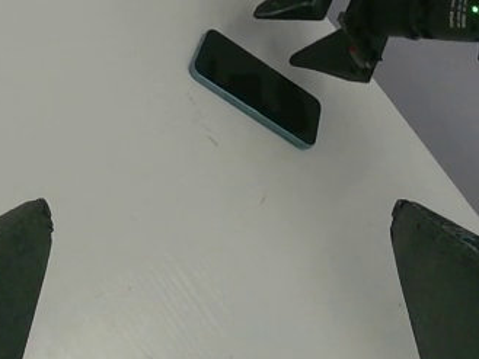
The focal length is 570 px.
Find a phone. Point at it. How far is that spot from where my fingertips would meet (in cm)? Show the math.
Where the fingertips would meet: at (219, 214), depth ≈ 14.9 cm
Phone: at (224, 67), depth ≈ 55.3 cm
Forward = object depth - fingertip depth = 55.3 - 14.9 = 40.4 cm
Right of the fingertips ≈ 0.1 cm
Down from the fingertips ≈ -9.6 cm
Straight-line distance = √(forward² + right² + down²) = √(40.4² + 0.1² + (-9.6)²) = 41.5 cm
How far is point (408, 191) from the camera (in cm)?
64.6
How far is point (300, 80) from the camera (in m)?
0.63
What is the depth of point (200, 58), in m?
0.54
